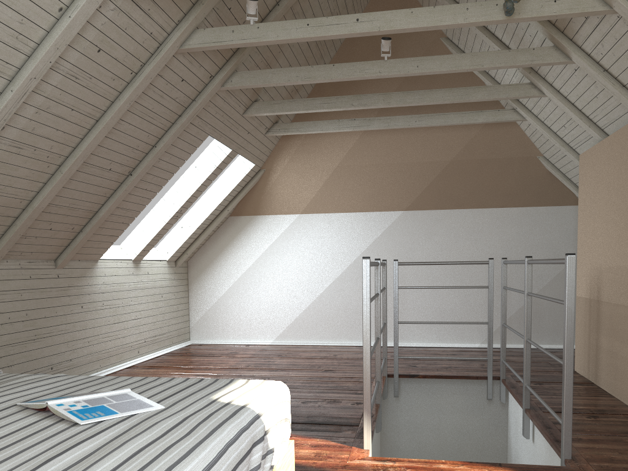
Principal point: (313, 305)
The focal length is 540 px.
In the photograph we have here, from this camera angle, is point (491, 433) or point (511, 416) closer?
point (511, 416)

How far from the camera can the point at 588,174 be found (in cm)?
362

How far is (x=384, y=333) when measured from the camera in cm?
380

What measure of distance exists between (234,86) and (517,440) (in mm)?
2794

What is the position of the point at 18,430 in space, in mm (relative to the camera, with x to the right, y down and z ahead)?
(-602, 253, 1096)

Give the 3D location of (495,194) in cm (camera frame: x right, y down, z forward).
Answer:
(164, -101, 488)

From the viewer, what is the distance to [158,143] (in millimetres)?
3295

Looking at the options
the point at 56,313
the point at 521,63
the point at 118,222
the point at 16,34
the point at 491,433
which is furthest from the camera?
the point at 491,433

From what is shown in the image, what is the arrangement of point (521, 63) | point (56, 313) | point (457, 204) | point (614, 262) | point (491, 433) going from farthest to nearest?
point (457, 204) > point (491, 433) > point (56, 313) > point (614, 262) > point (521, 63)

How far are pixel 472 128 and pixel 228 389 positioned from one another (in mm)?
3815

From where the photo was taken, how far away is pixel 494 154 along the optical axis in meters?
4.64

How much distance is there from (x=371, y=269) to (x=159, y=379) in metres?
3.76

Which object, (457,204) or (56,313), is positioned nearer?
(56,313)

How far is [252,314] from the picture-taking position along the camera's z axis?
546cm

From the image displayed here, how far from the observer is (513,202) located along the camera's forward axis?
491 centimetres

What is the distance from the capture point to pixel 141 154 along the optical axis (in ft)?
10.7

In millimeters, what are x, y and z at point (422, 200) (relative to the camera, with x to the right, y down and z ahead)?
(1006, -980, 5014)

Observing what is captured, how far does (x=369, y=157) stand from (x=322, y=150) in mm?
421

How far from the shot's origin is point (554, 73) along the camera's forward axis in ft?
10.8

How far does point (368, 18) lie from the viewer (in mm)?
2510

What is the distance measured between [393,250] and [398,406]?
1614 millimetres

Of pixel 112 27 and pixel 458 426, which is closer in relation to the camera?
pixel 112 27

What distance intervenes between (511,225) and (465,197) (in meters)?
0.50
